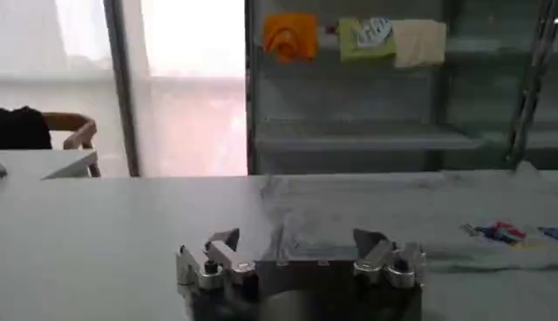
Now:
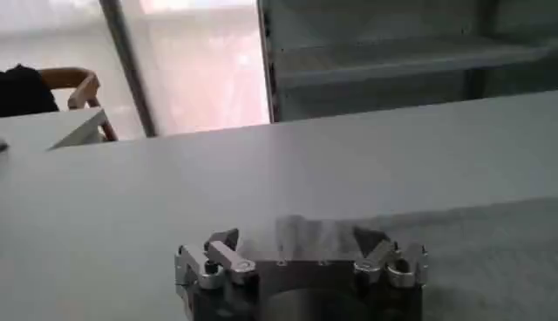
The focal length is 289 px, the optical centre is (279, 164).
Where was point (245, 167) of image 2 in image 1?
[202, 205]
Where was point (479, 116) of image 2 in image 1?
[395, 185]
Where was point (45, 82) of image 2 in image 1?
[46, 123]
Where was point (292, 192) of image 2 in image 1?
[232, 225]
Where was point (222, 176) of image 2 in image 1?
[182, 210]
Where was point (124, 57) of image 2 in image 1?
[124, 109]
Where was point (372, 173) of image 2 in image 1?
[297, 217]
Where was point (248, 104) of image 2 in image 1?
[232, 162]
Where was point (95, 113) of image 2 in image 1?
[88, 154]
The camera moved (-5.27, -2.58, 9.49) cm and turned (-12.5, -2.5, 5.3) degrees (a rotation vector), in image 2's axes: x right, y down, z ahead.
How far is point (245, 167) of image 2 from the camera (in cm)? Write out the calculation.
In image 1: (202, 205)
Lens distortion: small
Without the rotation = (202, 205) rotated by (12.5, 2.5, -5.3) degrees = (217, 148)
Disparity in x = 217 - 245 = -28 px
Pixels from centre = 217 - 279 = -62 px
Depth = (focal length * move right - pixels from centre * move ahead) / disparity = (289 * (-5.27) - (-62) * 9.49) / (-28) = (-1523.03 - (-588.38)) / (-28) = -934.65 / (-28) = 33.4 cm
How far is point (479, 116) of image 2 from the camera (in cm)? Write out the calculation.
In image 1: (395, 185)
Lens distortion: small
Without the rotation = (395, 185) rotated by (12.5, 2.5, -5.3) degrees = (410, 110)
Disparity in x = 410 - 479 = -69 px
Pixels from centre = 410 - 279 = 131 px
Depth = (focal length * move right - pixels from centre * move ahead) / disparity = (289 * (-5.27) - 131 * 9.49) / (-69) = (-1523.03 - 1243.19) / (-69) = -2766.22 / (-69) = 40.1 cm
